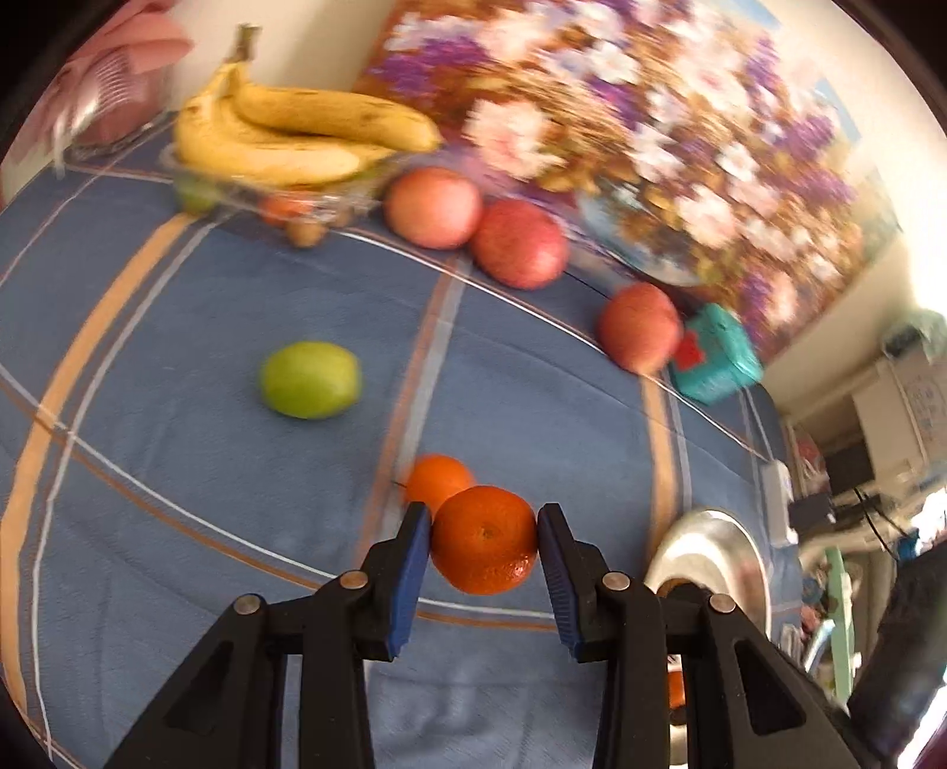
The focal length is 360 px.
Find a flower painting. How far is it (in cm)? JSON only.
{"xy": [708, 217], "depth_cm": 26.7}
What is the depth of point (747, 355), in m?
0.301
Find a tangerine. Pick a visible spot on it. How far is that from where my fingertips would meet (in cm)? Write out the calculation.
Where the fingertips would meet: pixel (478, 509), depth ≈ 13.1 cm
Tangerine: pixel (438, 476), depth ≈ 17.2 cm
Forward = object depth - fingertip depth = 17.2 - 13.1 = 4.1 cm
Right of the fingertips ≈ -1.9 cm
Down from the fingertips ≈ -0.5 cm
Total distance = √(forward² + right² + down²) = √(4.1² + (-1.9)² + (-0.5)²) = 4.5 cm
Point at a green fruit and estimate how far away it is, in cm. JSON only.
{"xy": [307, 380], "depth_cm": 16.0}
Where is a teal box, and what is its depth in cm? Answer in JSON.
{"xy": [715, 361], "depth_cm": 30.8}
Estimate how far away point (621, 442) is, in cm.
26.9
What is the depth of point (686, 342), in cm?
34.1
